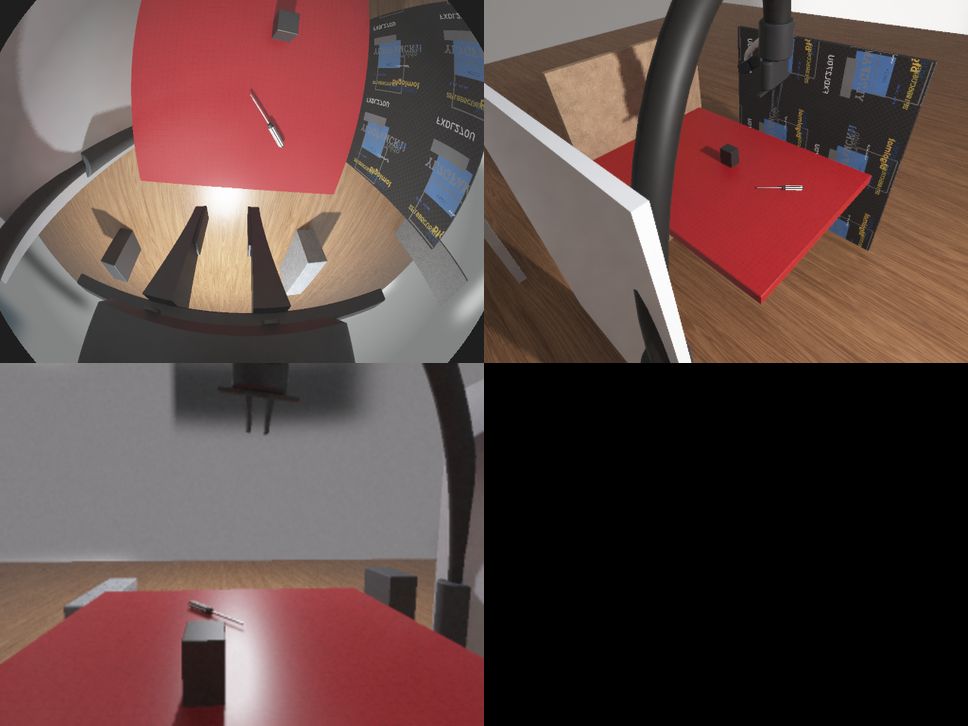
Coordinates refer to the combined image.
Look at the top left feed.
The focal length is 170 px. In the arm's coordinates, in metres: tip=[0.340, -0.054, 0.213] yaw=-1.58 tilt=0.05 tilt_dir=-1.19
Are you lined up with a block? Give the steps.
Block: pixel (285, 25)
Going straight down, the gripper lands at: (234, 121)
Gap right in the image: about 0.088 m
Gap up in the image: about 0.190 m
Image right, in the arm's axes = (cos(yaw), sin(yaw)) = (cos(-1.58), sin(-1.58)) = (-0.009, -1.000)
Image up, in the arm's axes = (-sin(yaw), cos(yaw)) = (1.000, -0.009)
Move = gap right * image right + gap up * image up = 0.088 * (-0.009, -1.000) + 0.190 * (1.000, -0.009) = (0.189, -0.090) m
Target = tip + move = (0.340, -0.054) + (0.189, -0.090) = (0.529, -0.144) m
Distance to move = sqrt(0.189^2 + (-0.090)^2) = 0.209 m
Lined up (within 0.02 m)? 0.209 >= 0.02, so no
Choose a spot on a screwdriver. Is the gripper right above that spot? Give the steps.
Screwdriver: pixel (271, 127)
Going straight down, the gripper lands at: (234, 121)
Gap right in the image: about 0.074 m
Gap up in the image: about -0.010 m
Image right, in the arm's axes = (cos(yaw), sin(yaw)) = (cos(-1.58), sin(-1.58)) = (-0.009, -1.000)
Image up, in the arm's axes = (-sin(yaw), cos(yaw)) = (1.000, -0.009)
Move = gap right * image right + gap up * image up = 0.074 * (-0.009, -1.000) + (-0.010) * (1.000, -0.009) = (-0.011, -0.074) m
Target = tip + move = (0.340, -0.054) + (-0.011, -0.074) = (0.329, -0.128) m
Distance to move = sqrt((-0.011)^2 + (-0.074)^2) = 0.075 m
Lined up (within 0.02 m)? 0.075 >= 0.02, so no
